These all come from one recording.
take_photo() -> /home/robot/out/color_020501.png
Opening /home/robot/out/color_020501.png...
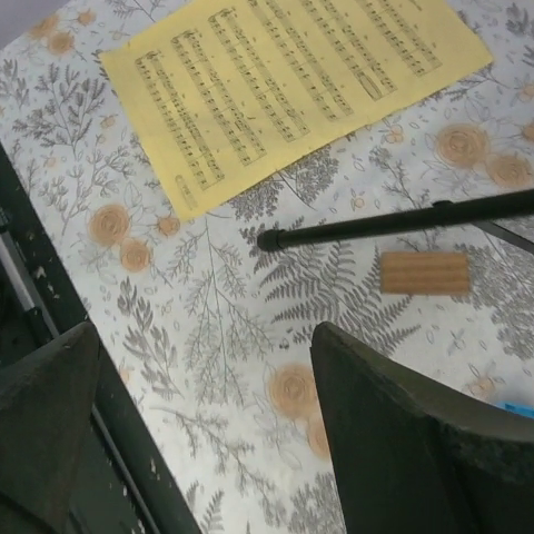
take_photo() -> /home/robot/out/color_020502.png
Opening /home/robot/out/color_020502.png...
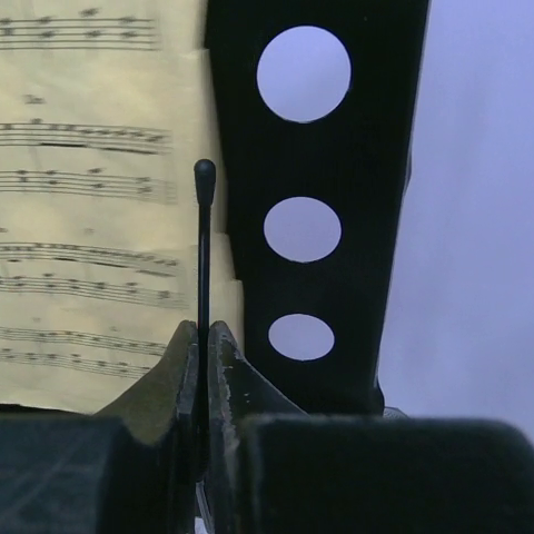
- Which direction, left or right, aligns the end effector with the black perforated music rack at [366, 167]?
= right
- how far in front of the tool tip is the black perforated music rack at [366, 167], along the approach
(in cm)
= 1.7
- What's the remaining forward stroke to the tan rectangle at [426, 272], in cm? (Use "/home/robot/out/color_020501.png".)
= 14.5
